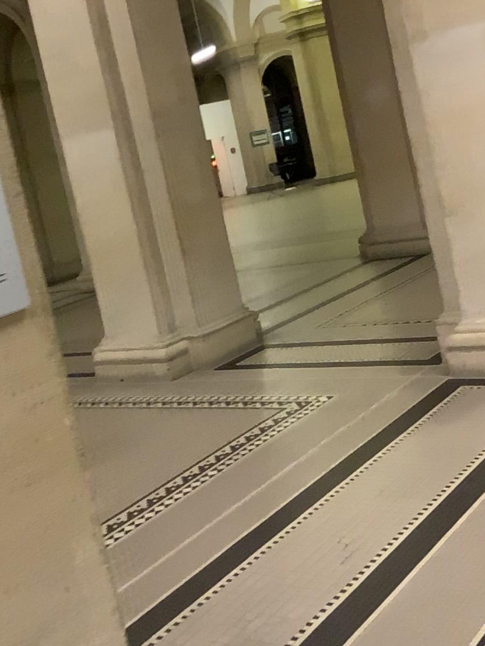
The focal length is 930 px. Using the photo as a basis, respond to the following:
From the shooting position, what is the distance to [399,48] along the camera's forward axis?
15.7 feet

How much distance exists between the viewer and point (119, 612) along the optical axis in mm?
3026

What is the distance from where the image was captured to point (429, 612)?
107 inches

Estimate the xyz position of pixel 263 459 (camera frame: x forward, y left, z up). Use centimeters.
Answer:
(428, -9, -61)

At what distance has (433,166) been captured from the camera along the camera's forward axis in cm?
481

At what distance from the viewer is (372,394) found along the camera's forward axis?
4947 mm

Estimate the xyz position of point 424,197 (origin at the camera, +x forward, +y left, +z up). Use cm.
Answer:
(489, -95, 66)

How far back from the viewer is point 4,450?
168 centimetres

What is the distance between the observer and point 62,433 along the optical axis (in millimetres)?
1794

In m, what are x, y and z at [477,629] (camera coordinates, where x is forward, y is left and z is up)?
(2.57, -0.61, -0.80)

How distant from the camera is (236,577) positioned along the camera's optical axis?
125 inches

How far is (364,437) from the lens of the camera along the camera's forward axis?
4.26 meters
